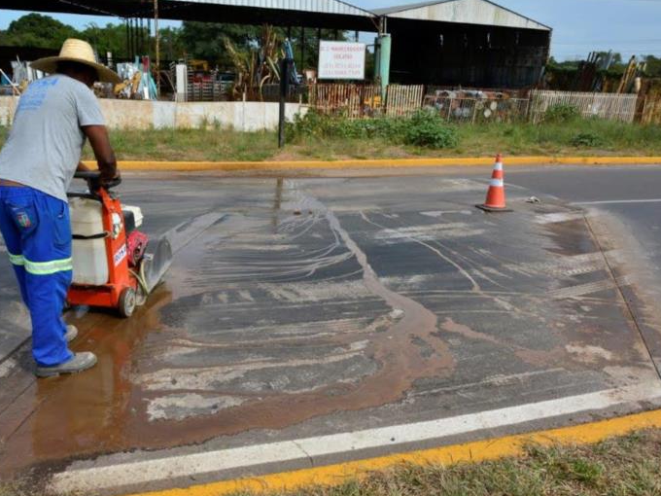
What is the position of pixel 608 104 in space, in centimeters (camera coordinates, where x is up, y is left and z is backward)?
(539, -1045, -2214)

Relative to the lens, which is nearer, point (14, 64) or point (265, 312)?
point (265, 312)

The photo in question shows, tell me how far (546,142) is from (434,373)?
50.6ft

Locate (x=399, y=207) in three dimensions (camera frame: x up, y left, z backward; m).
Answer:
(0.59, -0.99, -8.45)

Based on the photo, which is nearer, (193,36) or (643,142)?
(643,142)

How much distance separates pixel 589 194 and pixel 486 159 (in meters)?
4.37

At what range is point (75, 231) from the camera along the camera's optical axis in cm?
366

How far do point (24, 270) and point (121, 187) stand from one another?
648cm

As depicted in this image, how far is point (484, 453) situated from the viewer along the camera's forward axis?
2.81m

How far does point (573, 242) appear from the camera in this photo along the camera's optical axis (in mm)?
6951

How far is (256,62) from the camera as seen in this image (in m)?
19.8

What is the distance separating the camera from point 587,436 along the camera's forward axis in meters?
2.99

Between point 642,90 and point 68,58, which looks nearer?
point 68,58

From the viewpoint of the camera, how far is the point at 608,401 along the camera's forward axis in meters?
3.39

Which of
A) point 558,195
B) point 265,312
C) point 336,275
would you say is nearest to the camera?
point 265,312

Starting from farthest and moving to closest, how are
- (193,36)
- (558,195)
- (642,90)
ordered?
(193,36)
(642,90)
(558,195)

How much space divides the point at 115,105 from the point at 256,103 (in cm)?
409

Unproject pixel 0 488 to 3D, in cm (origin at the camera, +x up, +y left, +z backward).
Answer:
(-100, 138, -237)

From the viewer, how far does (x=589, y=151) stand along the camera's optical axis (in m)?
16.6

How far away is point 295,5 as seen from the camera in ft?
67.5

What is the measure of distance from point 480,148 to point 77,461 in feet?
48.6

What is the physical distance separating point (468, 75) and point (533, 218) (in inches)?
1005

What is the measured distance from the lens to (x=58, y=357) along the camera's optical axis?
132 inches
